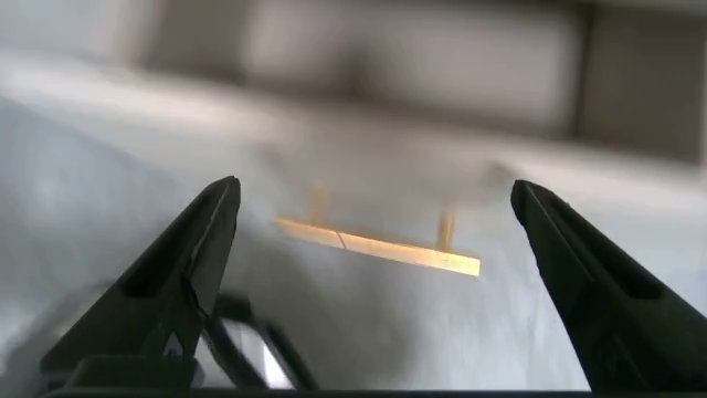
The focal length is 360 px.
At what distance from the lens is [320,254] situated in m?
0.285

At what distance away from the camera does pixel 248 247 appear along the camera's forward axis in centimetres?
29.1

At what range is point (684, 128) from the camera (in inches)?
7.25

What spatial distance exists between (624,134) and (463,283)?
5.73 inches

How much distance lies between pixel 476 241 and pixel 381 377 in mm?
127

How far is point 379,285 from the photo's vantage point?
10.96 inches

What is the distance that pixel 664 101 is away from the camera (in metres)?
0.202

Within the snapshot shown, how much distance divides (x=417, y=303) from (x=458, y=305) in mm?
31

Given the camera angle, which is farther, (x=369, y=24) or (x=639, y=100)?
(x=369, y=24)

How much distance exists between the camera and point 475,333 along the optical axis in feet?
0.881

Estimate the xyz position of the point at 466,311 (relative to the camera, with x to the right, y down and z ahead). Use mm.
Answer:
(87, 86, 270)

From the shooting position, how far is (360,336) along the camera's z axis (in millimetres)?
277

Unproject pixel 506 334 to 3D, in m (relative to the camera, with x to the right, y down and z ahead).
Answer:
(0.115, 0.101, 0.264)

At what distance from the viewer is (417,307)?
27.4 centimetres

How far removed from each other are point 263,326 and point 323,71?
0.215m

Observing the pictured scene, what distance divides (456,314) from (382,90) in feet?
0.613

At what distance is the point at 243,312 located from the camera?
11.53 inches

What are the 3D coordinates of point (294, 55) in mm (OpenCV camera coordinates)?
(-48, -120, 306)

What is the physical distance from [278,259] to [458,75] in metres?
0.209
